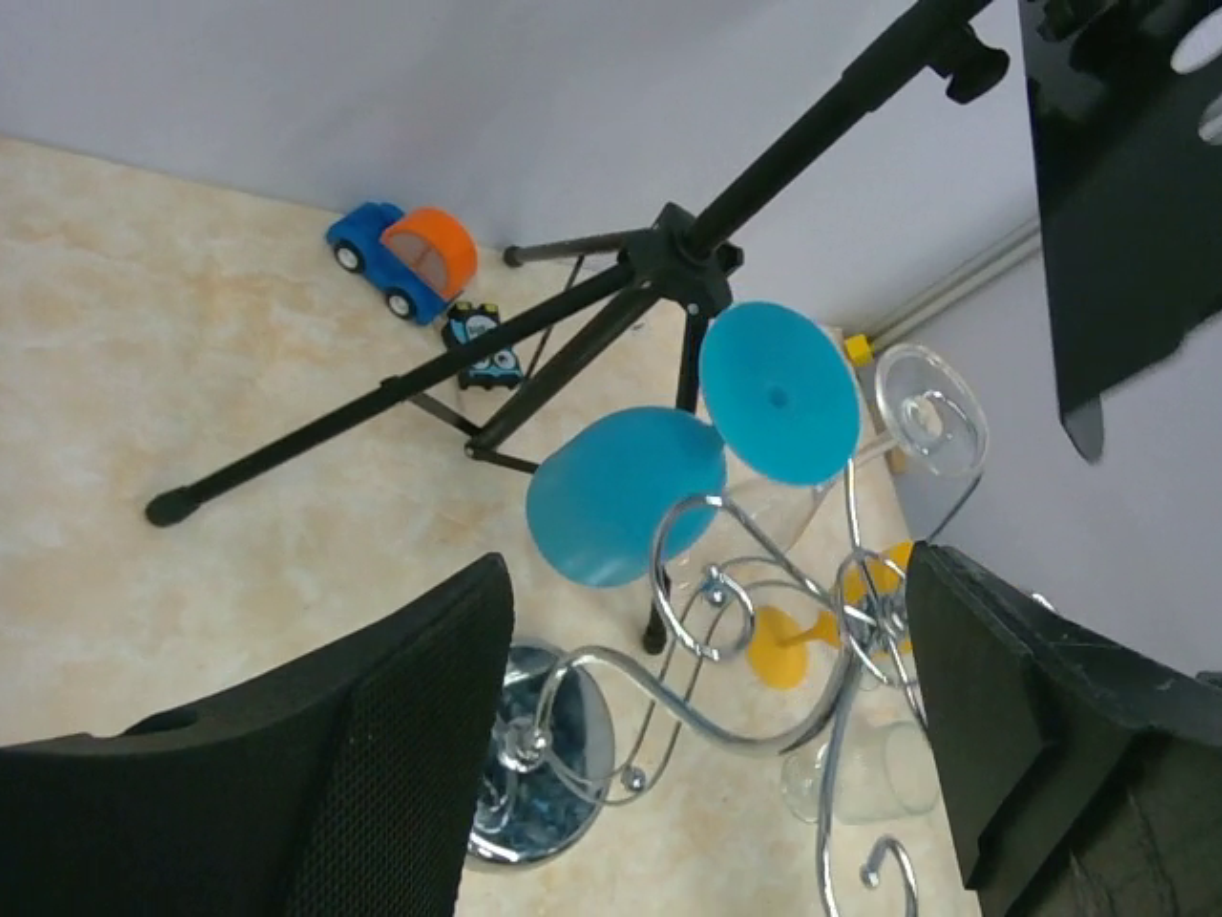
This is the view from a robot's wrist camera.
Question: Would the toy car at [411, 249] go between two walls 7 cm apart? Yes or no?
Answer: no

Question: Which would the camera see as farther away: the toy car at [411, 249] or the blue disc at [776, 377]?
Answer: the toy car

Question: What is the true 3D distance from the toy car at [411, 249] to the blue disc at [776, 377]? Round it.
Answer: 39 cm

